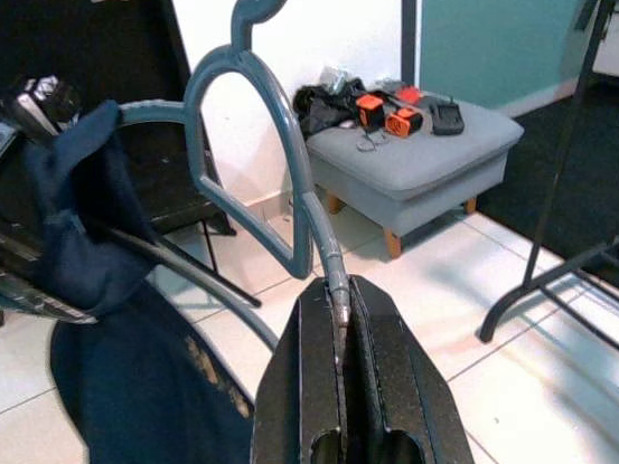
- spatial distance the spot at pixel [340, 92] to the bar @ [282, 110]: 131 centimeters
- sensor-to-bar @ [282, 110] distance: 11 centimeters
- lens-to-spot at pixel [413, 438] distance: 6 centimeters
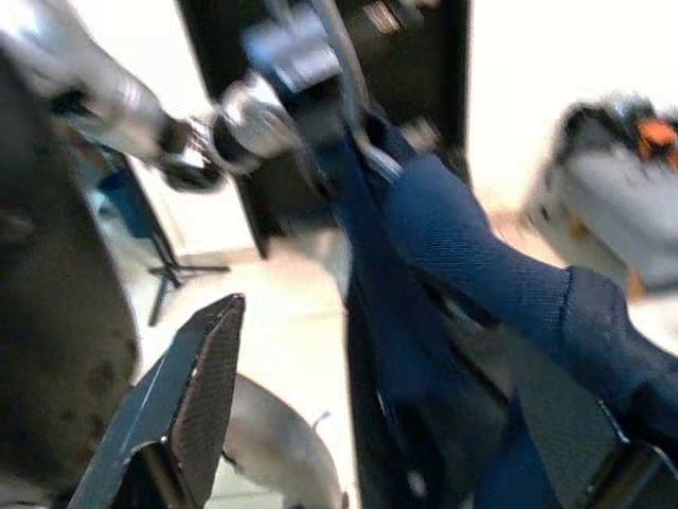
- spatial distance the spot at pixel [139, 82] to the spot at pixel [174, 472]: 37 centimeters
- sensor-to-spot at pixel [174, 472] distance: 7 centimeters
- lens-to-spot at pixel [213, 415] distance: 8 centimeters
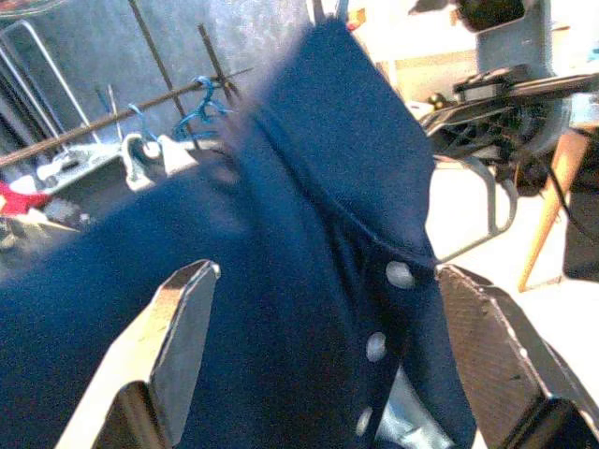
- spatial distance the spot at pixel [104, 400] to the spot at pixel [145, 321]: 2 centimeters
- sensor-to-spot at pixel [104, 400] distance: 6 centimeters
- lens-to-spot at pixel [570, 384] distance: 6 centimeters
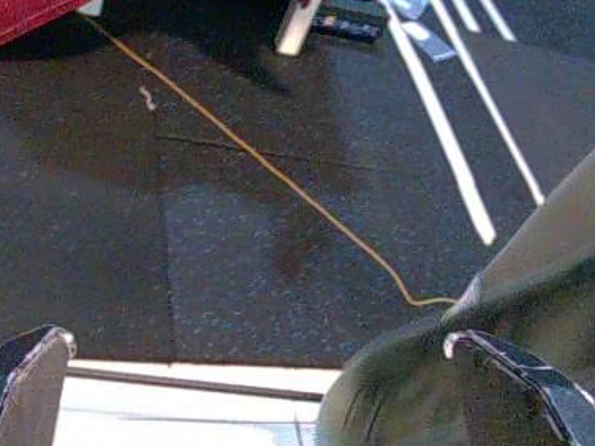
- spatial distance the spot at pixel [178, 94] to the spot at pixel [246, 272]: 39 centimeters
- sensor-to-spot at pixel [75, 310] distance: 78 centimeters
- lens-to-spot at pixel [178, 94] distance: 113 centimeters
